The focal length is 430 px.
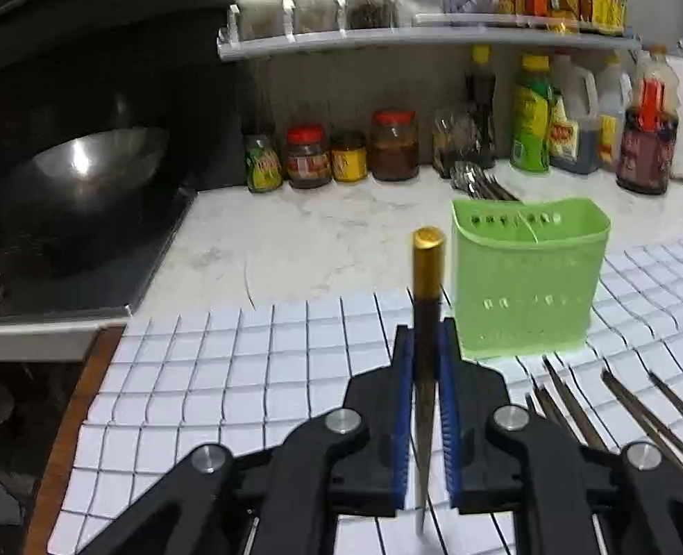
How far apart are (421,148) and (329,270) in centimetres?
41.6

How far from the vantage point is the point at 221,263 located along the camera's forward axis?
0.606 meters

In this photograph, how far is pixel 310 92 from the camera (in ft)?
2.534

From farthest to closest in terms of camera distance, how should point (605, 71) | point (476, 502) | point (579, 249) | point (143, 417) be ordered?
point (605, 71), point (143, 417), point (579, 249), point (476, 502)

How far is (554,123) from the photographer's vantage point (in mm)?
752

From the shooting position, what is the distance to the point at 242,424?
0.353m

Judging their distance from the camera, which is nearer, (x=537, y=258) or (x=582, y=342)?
(x=537, y=258)

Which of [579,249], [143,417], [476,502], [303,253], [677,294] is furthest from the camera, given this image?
[303,253]

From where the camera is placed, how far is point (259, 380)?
0.397 meters

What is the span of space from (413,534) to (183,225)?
0.640 metres

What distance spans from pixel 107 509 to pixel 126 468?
0.045 m

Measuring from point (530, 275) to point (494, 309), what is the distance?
45 millimetres

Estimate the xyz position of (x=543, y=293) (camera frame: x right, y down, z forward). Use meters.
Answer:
(0.175, 0.017, 0.346)

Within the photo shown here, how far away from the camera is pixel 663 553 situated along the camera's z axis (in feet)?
0.116

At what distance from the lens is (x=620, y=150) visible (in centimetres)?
67.9

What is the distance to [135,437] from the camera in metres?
0.342

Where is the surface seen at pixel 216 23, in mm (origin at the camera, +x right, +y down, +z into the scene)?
(-248, -446, 658)

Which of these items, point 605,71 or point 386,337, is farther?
point 605,71

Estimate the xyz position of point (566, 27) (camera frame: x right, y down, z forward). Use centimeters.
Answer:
(40.3, -46.3, 61.1)

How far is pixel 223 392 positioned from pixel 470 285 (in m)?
0.248

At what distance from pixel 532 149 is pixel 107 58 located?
2.878ft

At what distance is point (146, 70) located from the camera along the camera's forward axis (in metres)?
0.690
